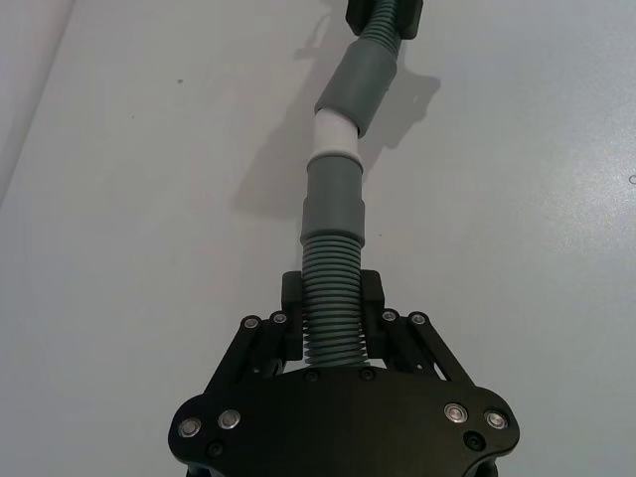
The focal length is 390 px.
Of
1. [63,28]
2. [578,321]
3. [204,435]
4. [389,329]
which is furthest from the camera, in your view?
[63,28]

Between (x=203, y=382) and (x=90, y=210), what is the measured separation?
0.14 m

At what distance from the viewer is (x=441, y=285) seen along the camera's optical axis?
186 mm

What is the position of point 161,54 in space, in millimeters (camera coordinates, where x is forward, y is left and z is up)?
(317, 127, 152)

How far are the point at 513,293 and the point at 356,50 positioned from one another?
13.3 centimetres

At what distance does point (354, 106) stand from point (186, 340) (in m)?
0.14

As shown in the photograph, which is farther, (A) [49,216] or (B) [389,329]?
(A) [49,216]

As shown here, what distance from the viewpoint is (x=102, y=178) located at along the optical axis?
0.26 meters

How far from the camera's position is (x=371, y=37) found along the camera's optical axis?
181mm

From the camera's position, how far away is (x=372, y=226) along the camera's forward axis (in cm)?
20.8

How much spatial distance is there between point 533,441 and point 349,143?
13.9cm

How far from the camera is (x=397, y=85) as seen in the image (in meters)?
0.26

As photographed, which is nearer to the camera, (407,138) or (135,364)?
(135,364)

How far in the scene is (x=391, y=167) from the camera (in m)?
0.23

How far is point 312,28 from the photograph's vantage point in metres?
0.30

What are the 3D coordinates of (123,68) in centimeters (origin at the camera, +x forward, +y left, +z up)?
(31.6, 15.8, 14.0)

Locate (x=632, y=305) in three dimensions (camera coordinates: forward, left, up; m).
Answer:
(0.168, -0.137, -0.028)

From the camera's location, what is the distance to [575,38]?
0.821 ft

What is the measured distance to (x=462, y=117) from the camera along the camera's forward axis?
0.767ft

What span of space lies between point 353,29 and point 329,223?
0.10m

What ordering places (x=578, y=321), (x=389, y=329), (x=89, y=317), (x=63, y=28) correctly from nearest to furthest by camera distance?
1. (x=389, y=329)
2. (x=578, y=321)
3. (x=89, y=317)
4. (x=63, y=28)

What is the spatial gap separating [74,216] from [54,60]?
0.613ft

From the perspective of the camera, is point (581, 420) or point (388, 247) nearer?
point (581, 420)
